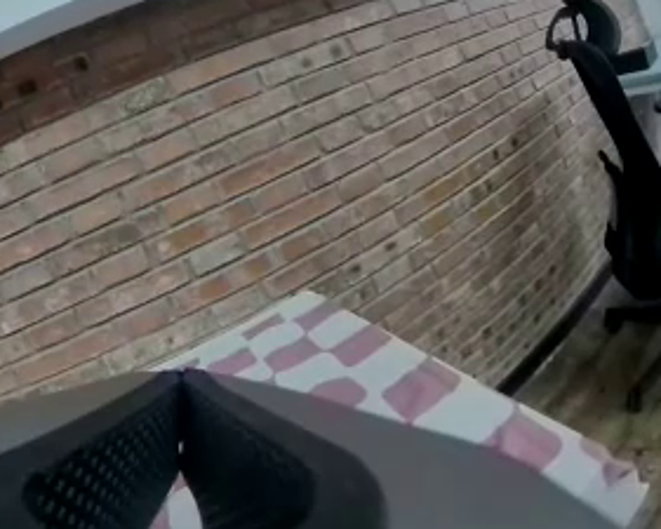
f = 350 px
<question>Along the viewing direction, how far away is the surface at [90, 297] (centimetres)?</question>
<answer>57.4 cm</answer>
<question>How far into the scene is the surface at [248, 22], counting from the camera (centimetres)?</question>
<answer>62.7 cm</answer>
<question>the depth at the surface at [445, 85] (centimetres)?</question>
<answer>90.6 cm</answer>
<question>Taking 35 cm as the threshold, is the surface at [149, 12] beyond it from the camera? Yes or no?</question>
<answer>yes</answer>
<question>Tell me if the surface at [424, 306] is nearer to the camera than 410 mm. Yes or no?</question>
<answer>no</answer>
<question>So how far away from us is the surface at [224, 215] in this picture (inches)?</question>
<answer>26.6 in</answer>
